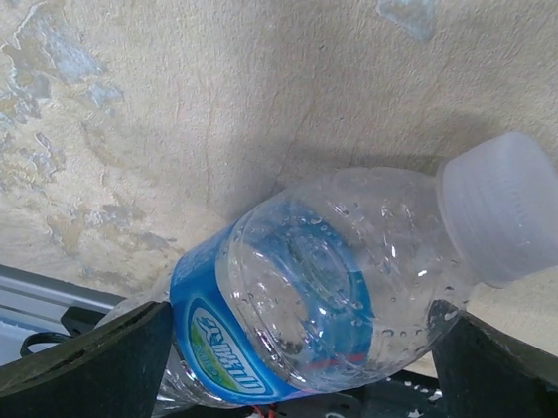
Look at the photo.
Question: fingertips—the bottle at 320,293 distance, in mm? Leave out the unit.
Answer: 40

